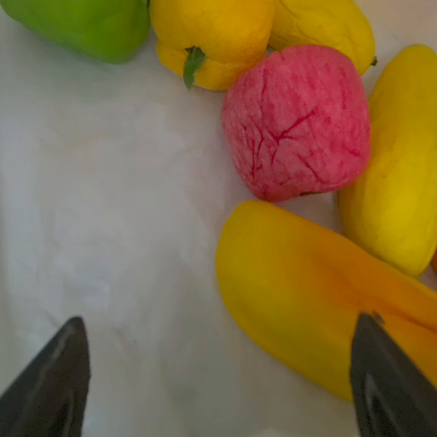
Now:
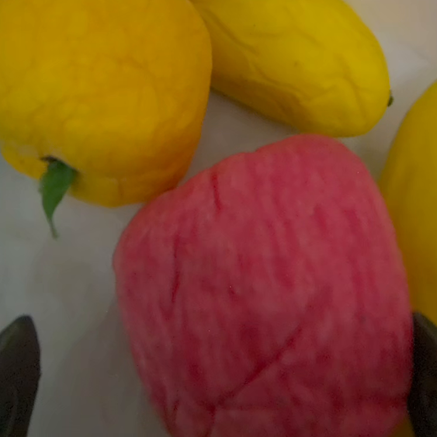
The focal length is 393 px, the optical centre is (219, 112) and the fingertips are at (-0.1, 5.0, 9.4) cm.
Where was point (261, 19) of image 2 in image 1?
out of view
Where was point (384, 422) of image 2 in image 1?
[351, 159]
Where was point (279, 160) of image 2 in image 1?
[310, 47]
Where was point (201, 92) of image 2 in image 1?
[269, 25]
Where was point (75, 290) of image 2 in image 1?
[187, 131]
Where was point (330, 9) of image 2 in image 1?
out of view
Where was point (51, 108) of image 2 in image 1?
[207, 14]
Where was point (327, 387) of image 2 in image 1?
[328, 135]
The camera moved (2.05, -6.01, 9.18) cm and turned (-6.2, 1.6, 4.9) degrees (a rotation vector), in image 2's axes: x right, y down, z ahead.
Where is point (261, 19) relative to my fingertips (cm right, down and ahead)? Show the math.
In image 1: out of view, so can't triangulate
Depth: about 12.5 cm
Right of the camera: about 1.3 cm
Down from the camera: about -2.8 cm
Offset = (right, down, depth) - fingertips = (1.3, -2.8, 12.5) - (-0.1, 5.0, 9.4) = (1.4, -7.8, 3.1) cm
Between the fingers? no
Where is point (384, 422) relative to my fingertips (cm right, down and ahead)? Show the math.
In image 1: (351, 159)
Lens distortion: small
With the camera's turn undone = (351, 159) rotated by (6.2, -1.6, -4.9) degrees = (340, 105)
Shift in y = 105 - 422 = -317 px
Pixels from centre = 105 - 112 = -7 px
Depth = (focal length * move down - pixels from centre * move ahead) / shift = (393 * (-6.01) - (-7) * 9.18) / (-317) = (-2361.93 - (-64.26)) / (-317) = -2297.67 / (-317) = 7.2 cm
Right of the camera: about 3.1 cm
Down from the camera: about 5.3 cm
Offset = (right, down, depth) - fingertips = (3.1, 5.3, 7.2) - (-0.1, 5.0, 9.4) = (3.2, 0.3, -2.2) cm
Between the fingers? maybe
